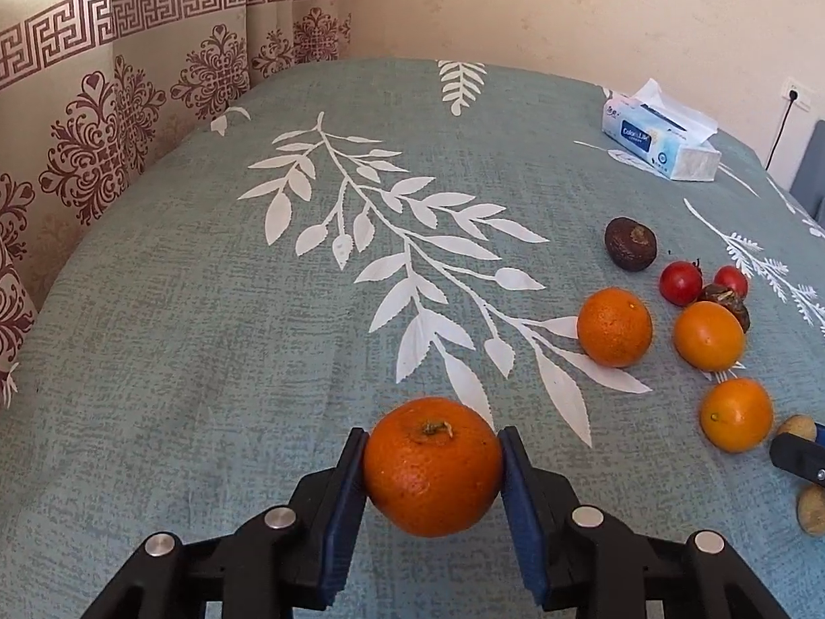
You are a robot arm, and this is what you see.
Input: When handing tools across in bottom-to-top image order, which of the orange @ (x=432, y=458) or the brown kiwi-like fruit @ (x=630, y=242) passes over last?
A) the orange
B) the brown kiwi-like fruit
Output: B
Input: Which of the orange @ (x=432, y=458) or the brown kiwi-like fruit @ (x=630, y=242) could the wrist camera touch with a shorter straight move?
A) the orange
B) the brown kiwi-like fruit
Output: A
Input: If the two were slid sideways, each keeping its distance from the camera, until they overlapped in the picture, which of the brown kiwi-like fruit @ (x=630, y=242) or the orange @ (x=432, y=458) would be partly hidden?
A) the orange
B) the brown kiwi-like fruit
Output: B
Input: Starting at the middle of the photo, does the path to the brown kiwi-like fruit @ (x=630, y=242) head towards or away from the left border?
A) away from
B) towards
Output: A
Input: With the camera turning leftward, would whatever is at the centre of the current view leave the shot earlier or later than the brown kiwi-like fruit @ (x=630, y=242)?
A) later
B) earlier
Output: A
